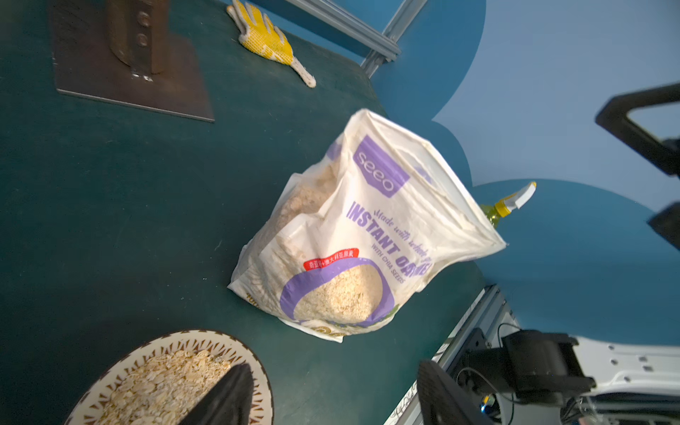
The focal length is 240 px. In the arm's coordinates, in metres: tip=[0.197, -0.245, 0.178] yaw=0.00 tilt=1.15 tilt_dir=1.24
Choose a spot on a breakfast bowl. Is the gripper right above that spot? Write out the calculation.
Breakfast bowl: at (184, 340)
Where the gripper would land: (225, 379)
Error right in the image ≈ -0.044 m
Error up in the image ≈ 0.019 m
Image right, in the arm's axes = (cos(yaw), sin(yaw)) = (cos(0.00), sin(0.00)) = (1.000, 0.000)
Image up, in the arm's axes = (-sin(yaw), cos(yaw)) = (0.000, 1.000)
Move = error right · image right + error up · image up = -0.044 · (1.000, 0.000) + 0.019 · (0.000, 1.000) = (-0.044, 0.019) m
Goal = tip + move = (0.197, -0.245) + (-0.044, 0.019) = (0.153, -0.226) m
Length of the move = √((-0.044)² + 0.019²) = 0.048 m
Lined up (within 0.02 m)? 0.048 ≥ 0.02, so no
